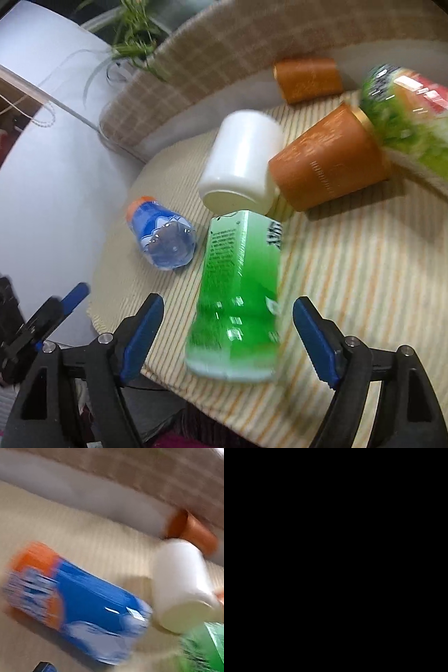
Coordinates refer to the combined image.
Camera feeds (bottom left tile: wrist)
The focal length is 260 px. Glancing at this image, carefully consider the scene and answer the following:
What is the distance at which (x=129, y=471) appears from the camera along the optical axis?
0.41 meters

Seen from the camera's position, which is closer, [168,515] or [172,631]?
[172,631]

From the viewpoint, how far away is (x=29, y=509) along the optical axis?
38.0 centimetres

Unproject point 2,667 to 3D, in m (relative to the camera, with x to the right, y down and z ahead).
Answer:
(-0.096, 0.085, 0.188)

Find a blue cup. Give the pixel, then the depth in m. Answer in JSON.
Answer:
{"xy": [73, 608], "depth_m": 0.202}

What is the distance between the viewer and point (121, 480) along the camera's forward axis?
1.393ft

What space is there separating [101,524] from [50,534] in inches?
3.98

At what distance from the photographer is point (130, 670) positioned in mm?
233

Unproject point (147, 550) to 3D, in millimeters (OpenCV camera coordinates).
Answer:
(58, -15, 415)

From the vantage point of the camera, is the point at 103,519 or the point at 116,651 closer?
the point at 116,651

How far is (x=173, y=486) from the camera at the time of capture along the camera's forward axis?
42.4cm

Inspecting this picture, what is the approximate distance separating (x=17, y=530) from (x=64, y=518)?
8.7 cm

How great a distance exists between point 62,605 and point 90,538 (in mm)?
189

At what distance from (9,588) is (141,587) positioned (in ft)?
0.59

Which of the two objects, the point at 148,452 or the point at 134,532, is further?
the point at 134,532

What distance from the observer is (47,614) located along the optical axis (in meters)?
0.21

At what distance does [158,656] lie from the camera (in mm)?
258

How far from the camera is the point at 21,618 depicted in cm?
23.4
